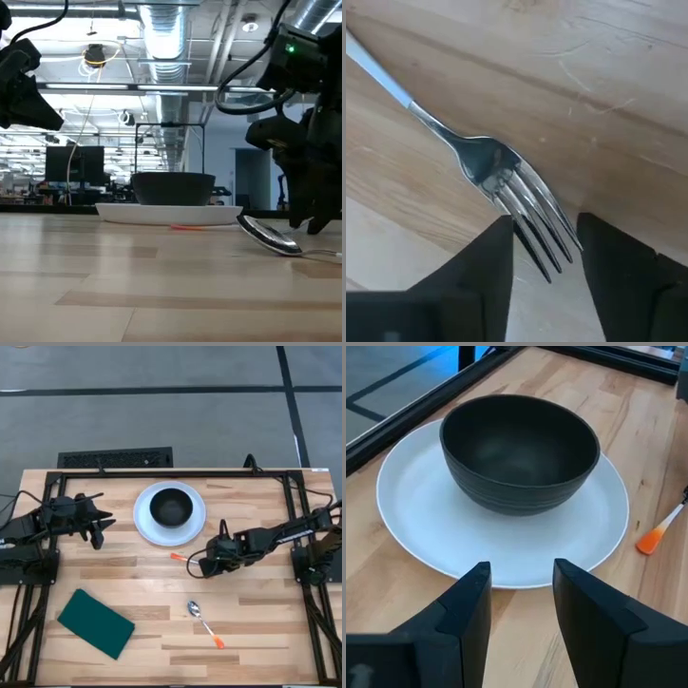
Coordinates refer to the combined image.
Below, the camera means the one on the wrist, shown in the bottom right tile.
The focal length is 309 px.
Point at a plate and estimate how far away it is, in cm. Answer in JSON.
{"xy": [414, 526], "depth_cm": 29.2}
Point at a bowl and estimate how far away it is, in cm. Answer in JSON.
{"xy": [517, 450], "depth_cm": 33.9}
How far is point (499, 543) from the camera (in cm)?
29.1
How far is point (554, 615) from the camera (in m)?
0.253
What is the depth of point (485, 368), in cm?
52.0
